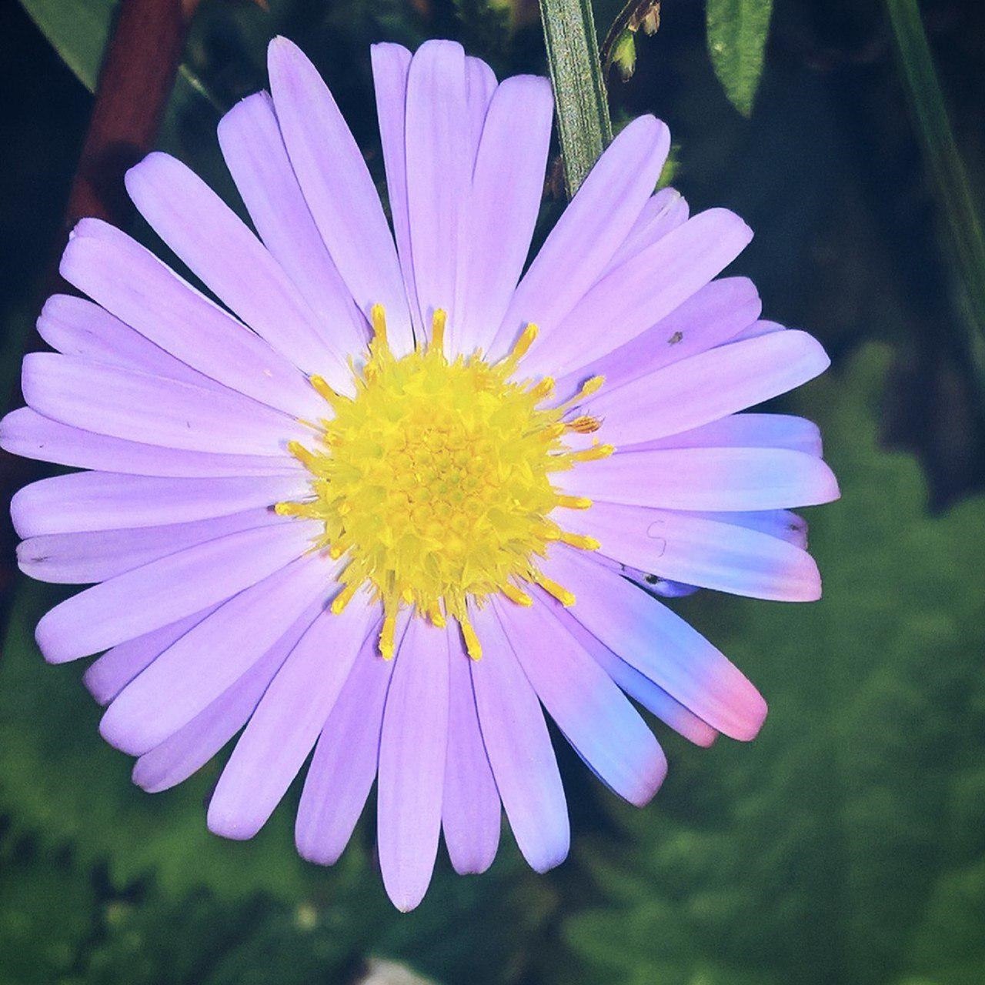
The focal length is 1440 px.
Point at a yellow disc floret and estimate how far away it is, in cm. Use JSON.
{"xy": [439, 480], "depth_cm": 5.4}
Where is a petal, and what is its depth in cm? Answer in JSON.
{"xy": [338, 188], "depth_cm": 5.0}
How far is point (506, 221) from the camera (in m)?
0.052
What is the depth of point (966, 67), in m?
0.064
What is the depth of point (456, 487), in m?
0.054
